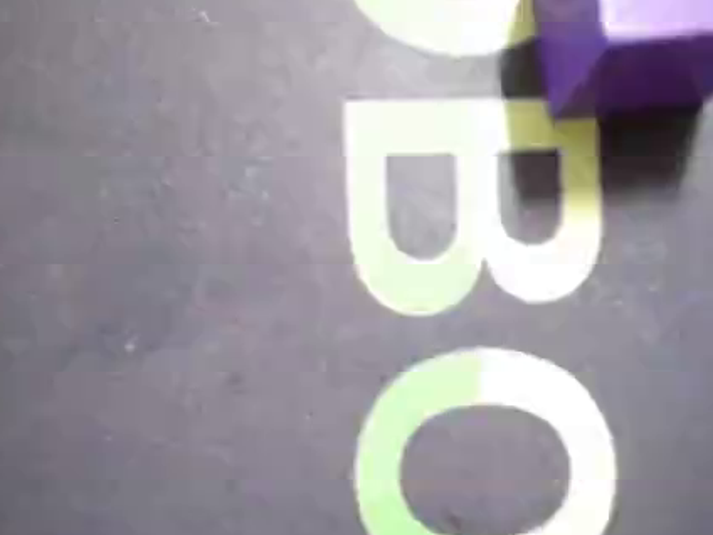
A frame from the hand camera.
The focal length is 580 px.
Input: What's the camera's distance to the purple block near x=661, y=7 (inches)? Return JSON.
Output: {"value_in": 2}
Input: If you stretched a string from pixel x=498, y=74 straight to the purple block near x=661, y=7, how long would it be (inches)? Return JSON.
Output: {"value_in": 1}
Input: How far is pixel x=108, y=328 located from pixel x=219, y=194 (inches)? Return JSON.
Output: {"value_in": 1}
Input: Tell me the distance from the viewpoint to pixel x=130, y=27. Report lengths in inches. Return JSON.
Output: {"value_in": 3}
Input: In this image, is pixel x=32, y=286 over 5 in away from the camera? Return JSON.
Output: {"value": false}
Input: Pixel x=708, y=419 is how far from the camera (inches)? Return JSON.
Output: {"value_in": 3}
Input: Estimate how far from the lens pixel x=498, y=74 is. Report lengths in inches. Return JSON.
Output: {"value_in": 3}
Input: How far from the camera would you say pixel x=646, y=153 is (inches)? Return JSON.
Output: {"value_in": 3}
